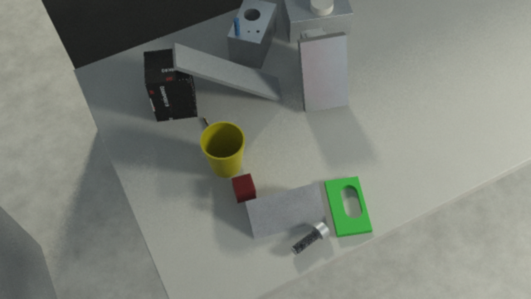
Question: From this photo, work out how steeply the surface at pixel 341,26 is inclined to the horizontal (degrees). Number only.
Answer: 90

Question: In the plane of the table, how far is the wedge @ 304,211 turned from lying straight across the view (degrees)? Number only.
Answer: 16

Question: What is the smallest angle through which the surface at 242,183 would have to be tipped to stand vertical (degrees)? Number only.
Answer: 90

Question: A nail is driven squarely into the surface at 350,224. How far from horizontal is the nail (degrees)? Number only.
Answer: 90

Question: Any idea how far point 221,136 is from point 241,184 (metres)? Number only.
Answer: 0.090

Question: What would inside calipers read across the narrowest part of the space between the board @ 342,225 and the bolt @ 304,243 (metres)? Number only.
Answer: 0.011

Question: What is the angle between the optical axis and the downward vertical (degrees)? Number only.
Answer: 31

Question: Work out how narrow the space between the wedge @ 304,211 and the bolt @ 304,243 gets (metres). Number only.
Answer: 0.009

